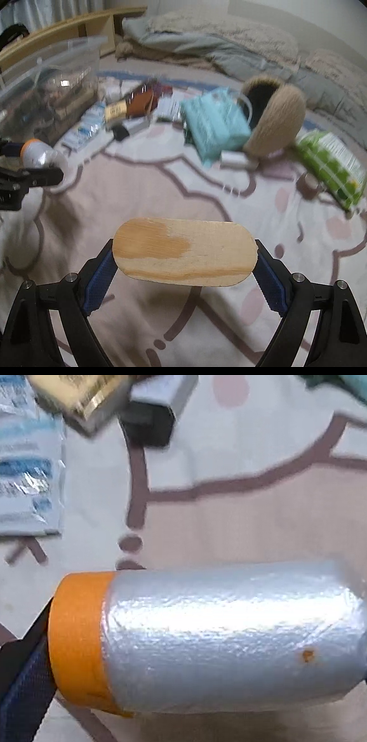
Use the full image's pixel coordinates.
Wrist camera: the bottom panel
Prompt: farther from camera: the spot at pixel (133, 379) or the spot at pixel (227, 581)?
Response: the spot at pixel (133, 379)

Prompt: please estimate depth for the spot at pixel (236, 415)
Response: 26.1 centimeters

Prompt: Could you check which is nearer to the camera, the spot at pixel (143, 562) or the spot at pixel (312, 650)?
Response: the spot at pixel (312, 650)

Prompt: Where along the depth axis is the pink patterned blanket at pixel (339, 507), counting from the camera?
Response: 23.0 centimeters

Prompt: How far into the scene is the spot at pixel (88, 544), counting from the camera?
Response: 23.5 centimeters

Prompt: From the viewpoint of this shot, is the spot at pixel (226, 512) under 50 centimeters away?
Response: yes

